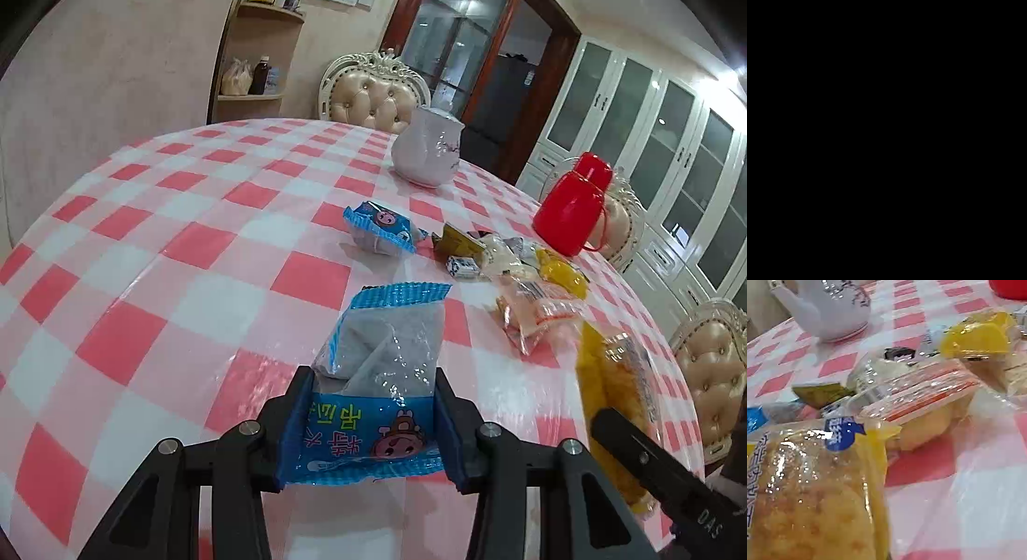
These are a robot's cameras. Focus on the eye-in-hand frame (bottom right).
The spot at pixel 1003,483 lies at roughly 191mm from the camera.
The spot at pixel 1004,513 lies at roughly 173mm from the camera.
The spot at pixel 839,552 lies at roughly 79mm from the camera.
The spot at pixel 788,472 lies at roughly 96mm from the camera.
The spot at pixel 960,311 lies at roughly 482mm from the camera.
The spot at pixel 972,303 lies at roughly 497mm from the camera.
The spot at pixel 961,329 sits 277mm from the camera.
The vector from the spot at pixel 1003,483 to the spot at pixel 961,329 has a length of 150mm.
